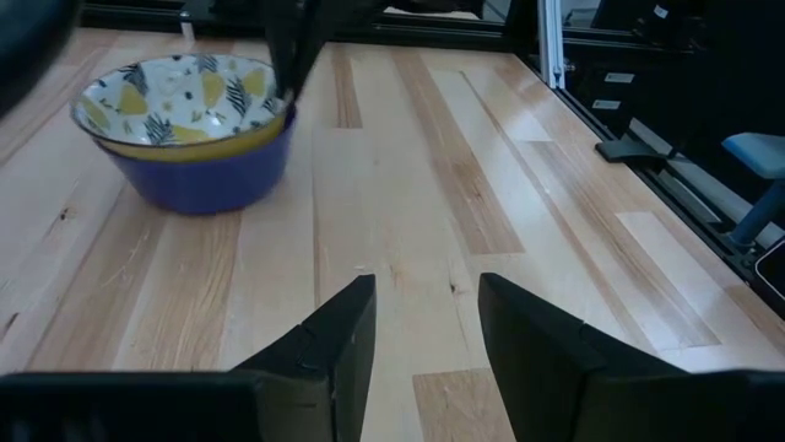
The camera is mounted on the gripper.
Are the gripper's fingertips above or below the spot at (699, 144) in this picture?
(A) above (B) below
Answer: (B)
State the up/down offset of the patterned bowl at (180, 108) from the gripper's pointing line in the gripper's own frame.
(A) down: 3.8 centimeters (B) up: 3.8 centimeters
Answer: (B)
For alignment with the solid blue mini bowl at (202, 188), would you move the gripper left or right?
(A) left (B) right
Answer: (A)
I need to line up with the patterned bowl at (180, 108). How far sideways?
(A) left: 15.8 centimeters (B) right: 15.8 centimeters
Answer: (A)
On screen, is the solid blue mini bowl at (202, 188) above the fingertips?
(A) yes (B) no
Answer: (A)
